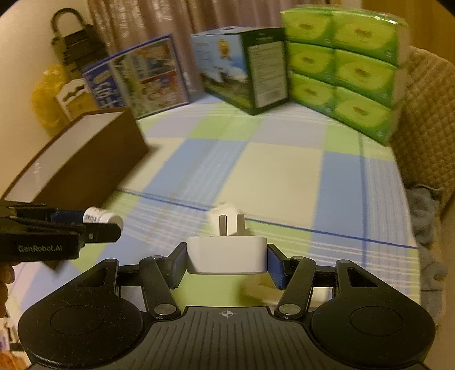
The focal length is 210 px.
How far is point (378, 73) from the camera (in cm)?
25.2
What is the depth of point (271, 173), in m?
0.340
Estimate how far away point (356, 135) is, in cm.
36.6
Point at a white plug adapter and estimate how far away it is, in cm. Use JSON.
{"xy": [223, 255], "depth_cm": 12.4}
